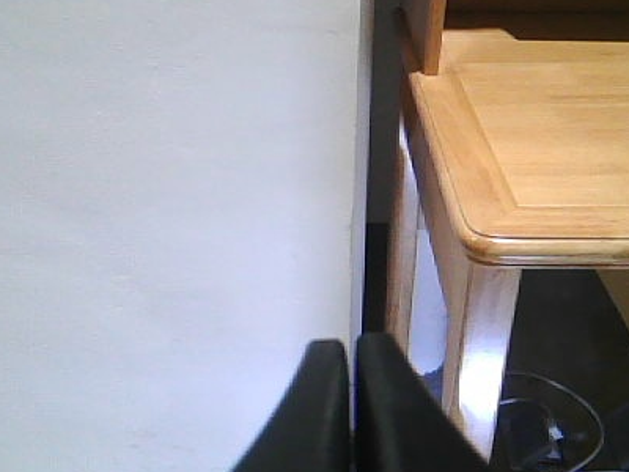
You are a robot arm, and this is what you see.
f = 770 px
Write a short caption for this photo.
Wooden desk beside a plain pale surface

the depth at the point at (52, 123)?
78.2 cm.

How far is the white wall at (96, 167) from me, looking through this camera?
81.0 cm.

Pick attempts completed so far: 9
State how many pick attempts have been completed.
9 pick attempts

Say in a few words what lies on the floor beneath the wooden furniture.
a looped cable

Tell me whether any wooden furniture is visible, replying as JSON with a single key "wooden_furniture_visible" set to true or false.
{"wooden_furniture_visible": true}

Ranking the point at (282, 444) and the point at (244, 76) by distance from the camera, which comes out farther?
The point at (244, 76).

